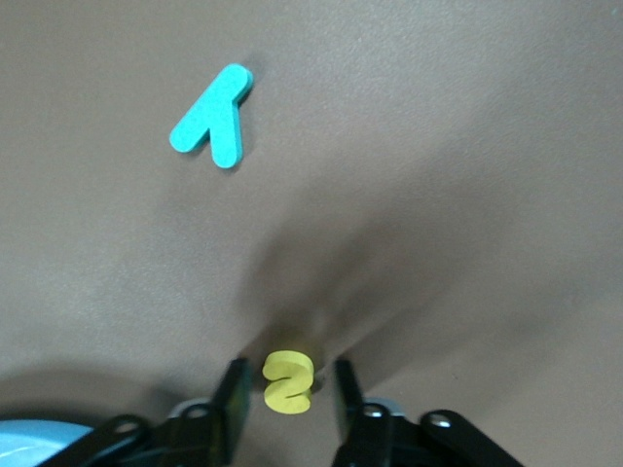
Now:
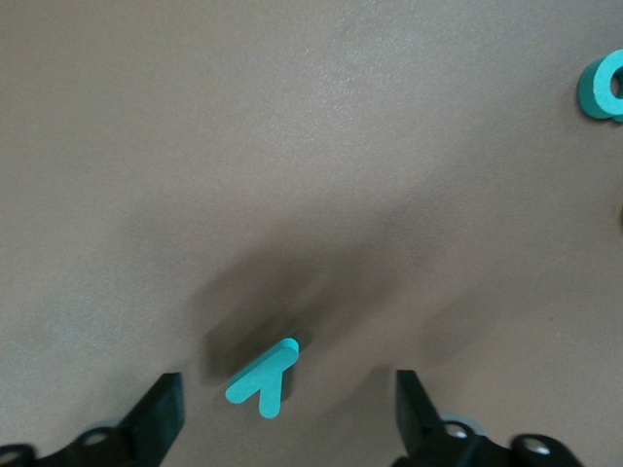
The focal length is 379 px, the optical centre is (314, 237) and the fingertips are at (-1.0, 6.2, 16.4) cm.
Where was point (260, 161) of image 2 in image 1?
out of view
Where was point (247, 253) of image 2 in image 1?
out of view
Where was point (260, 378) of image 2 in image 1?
[206, 114]
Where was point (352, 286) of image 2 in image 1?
out of view
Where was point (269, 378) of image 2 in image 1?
[217, 114]
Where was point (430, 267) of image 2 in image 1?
out of view
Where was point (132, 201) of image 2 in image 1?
out of view
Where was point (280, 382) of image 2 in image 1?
[232, 118]
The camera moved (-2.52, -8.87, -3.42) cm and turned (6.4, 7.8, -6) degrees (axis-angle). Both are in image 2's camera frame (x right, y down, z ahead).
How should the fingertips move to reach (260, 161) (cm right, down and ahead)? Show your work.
Match in image 1: out of view, so can't triangulate
Estimated depth ≈ 14.8 cm
Right of the camera = (x - centre x) * depth / focal length = (260 - 314) * 14.8 / 379 = -2.1 cm
Down from the camera = (y - centre y) * depth / focal length = (161 - 237) * 14.8 / 379 = -3.0 cm
From the fingertips = (right, down, depth) - fingertips = (-2.1, -3.0, 14.8) - (-1.0, 6.2, 16.4) = (-1.1, -9.2, -1.6) cm
Between the fingers? no
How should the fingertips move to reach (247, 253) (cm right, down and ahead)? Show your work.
Match in image 1: out of view, so can't triangulate
Estimated depth ≈ 15.3 cm
Right of the camera = (x - centre x) * depth / focal length = (247 - 314) * 15.3 / 379 = -2.7 cm
Down from the camera = (y - centre y) * depth / focal length = (253 - 237) * 15.3 / 379 = 0.6 cm
From the fingertips = (right, down, depth) - fingertips = (-2.7, 0.6, 15.3) - (-1.0, 6.2, 16.4) = (-1.7, -5.6, -1.1) cm
Between the fingers? no
